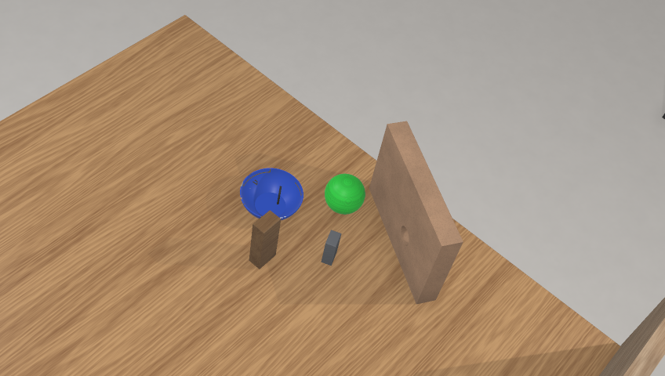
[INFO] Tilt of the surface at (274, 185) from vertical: 47°
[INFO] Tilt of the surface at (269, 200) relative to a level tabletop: 0°
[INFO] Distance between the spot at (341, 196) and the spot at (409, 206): 11.8 cm
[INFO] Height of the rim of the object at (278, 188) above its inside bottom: 3.0 cm
